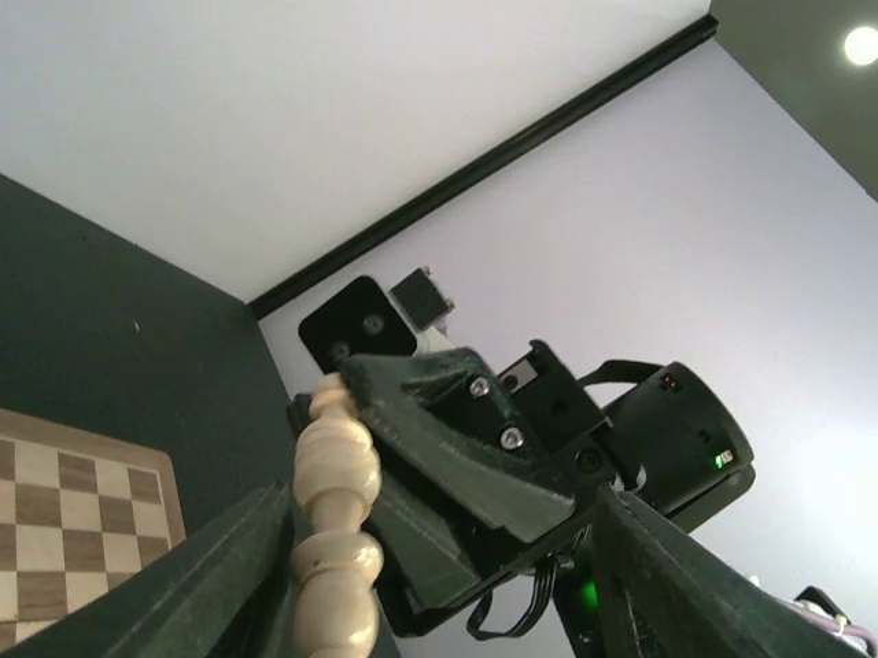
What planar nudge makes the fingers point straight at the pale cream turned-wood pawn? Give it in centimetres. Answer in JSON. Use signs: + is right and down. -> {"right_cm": -1.9, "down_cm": -0.5}
